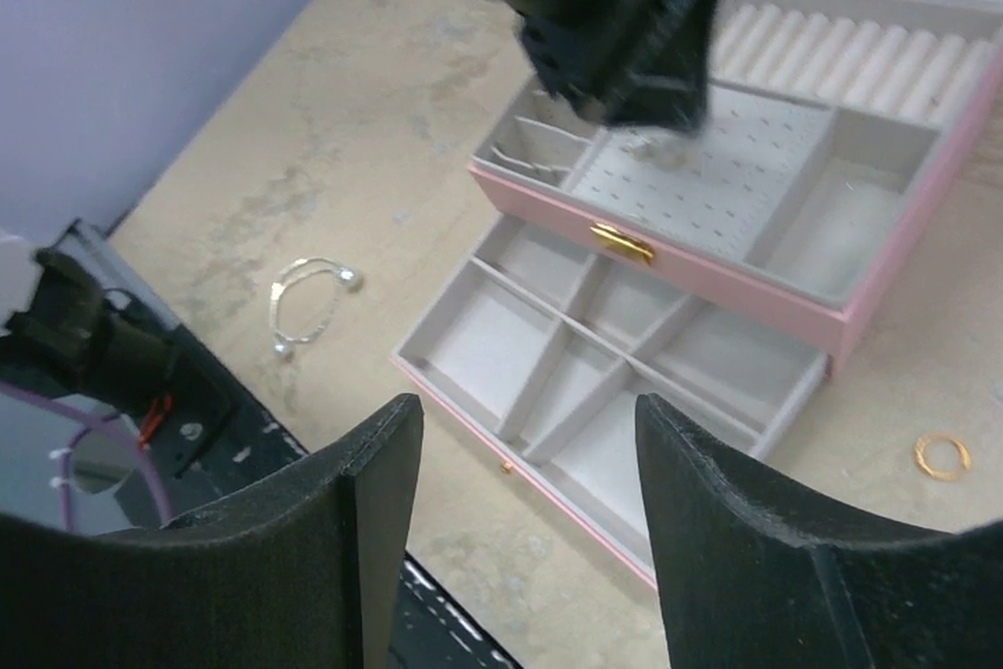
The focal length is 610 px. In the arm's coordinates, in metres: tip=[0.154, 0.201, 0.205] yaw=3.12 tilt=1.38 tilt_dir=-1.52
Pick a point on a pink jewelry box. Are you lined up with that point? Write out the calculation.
Pink jewelry box: pixel (697, 296)
Spot straight below the gripper: (670, 533)
Error right in the image ≈ 0.033 m
Error up in the image ≈ 0.112 m
Image right, in the arm's axes = (cos(yaw), sin(yaw)) = (cos(3.12), sin(3.12)) = (-1.000, 0.022)
Image up, in the arm's axes = (-sin(yaw), cos(yaw)) = (-0.022, -1.000)
Move = error right × image right + error up × image up = 0.033 × (-1.000, 0.022) + 0.112 × (-0.022, -1.000) = (-0.035, -0.111) m
New position = tip + move = (0.154, 0.201) + (-0.035, -0.111) = (0.119, 0.090) m
Length of the move = √((-0.035)² + (-0.111)²) = 0.116 m
Lined up (within 0.02 m)? 0.116 ≥ 0.02, so no
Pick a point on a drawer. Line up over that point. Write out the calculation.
Drawer: pixel (557, 333)
Spot straight below the gripper: (670, 533)
Error right in the image ≈ -0.049 m
Error up in the image ≈ 0.112 m
Image right, in the arm's axes = (cos(yaw), sin(yaw)) = (cos(3.12), sin(3.12)) = (-1.000, 0.022)
Image up, in the arm's axes = (-sin(yaw), cos(yaw)) = (-0.022, -1.000)
Move = error right × image right + error up × image up = -0.049 × (-1.000, 0.022) + 0.112 × (-0.022, -1.000) = (0.047, -0.113) m
New position = tip + move = (0.154, 0.201) + (0.047, -0.113) = (0.201, 0.088) m
Length of the move = √(0.047² + (-0.113)²) = 0.122 m
Lined up before the move (within 0.02 m)? 0.122 ≥ 0.02, so no
